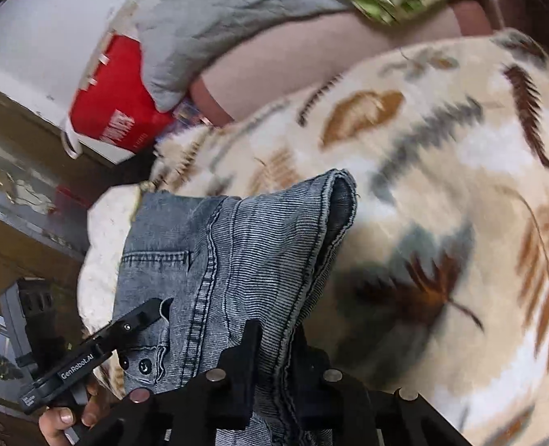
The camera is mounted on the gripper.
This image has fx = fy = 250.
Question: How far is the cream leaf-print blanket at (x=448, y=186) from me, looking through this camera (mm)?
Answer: About 196 millimeters from the camera.

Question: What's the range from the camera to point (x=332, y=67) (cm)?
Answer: Around 46.3 centimeters.

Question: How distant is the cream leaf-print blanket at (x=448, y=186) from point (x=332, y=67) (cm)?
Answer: Approximately 40.9 centimeters.

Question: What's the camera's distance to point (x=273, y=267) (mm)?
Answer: Looks like 125 millimeters.

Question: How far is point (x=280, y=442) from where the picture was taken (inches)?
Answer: Close to 3.4 inches.

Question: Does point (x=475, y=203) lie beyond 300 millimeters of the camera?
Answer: no

